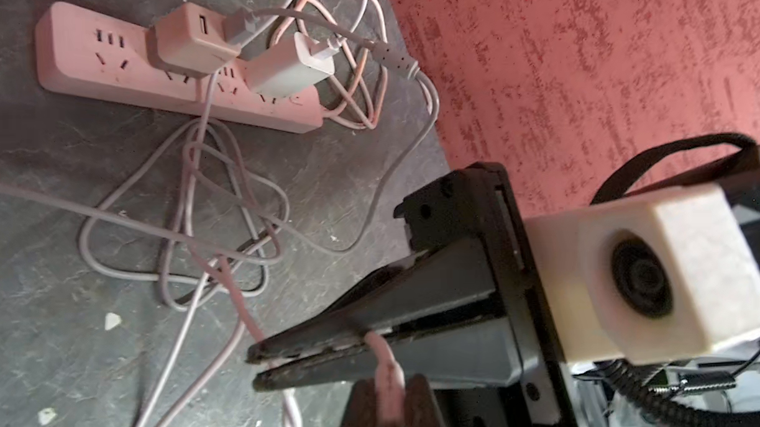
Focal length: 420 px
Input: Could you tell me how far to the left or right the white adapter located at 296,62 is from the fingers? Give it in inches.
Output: left by 2.8 inches
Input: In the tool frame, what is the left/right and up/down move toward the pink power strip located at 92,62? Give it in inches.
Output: left by 6.8 inches, up by 1.0 inches
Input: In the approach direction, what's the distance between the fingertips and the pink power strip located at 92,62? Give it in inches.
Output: 7.1 inches
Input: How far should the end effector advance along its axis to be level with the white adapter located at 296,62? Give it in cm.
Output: 25.8 centimetres
